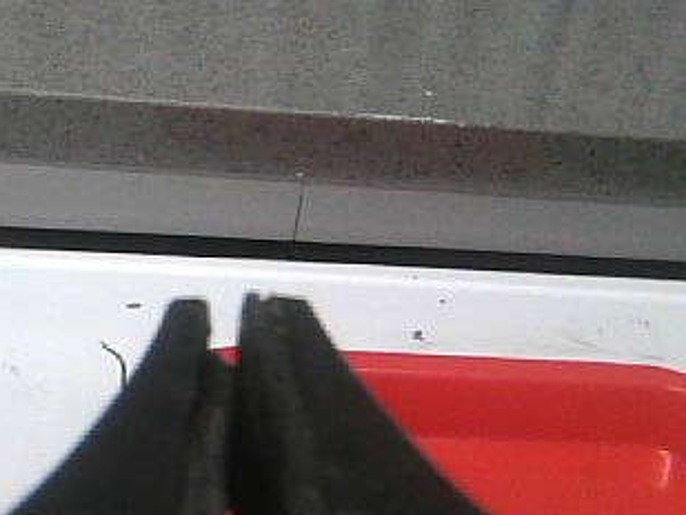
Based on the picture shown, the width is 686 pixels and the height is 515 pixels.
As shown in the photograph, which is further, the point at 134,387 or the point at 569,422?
the point at 569,422

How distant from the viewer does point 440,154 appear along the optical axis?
58.3 centimetres

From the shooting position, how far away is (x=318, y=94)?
57.5 cm

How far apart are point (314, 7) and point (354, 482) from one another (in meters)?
0.62

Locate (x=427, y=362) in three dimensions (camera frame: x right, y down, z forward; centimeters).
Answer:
(3.7, 4.7, 50.7)

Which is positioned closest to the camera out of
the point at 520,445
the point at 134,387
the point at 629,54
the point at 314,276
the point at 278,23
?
the point at 134,387

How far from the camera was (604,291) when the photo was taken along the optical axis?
25.27 inches

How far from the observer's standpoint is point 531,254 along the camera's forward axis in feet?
2.10

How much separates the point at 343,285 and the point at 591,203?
146 millimetres

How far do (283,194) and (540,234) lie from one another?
0.494 ft

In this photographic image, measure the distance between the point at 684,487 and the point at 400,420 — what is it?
12.6 centimetres

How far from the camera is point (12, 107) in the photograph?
1.737ft

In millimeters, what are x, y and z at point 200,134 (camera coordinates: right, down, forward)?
(-73, -63, 554)

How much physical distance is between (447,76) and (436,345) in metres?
0.15

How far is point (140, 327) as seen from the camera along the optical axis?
1.783 ft

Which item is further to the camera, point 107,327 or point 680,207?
point 680,207

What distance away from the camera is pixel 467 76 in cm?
62.3

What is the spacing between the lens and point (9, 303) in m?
0.54

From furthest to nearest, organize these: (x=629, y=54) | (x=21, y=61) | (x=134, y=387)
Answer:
(x=629, y=54) > (x=21, y=61) > (x=134, y=387)

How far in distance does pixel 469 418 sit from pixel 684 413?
9.7cm

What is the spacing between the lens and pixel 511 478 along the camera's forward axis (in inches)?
19.65

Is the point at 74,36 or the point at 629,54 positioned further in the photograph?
the point at 629,54

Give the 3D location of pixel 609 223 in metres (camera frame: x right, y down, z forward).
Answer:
(0.149, -0.020, 0.632)
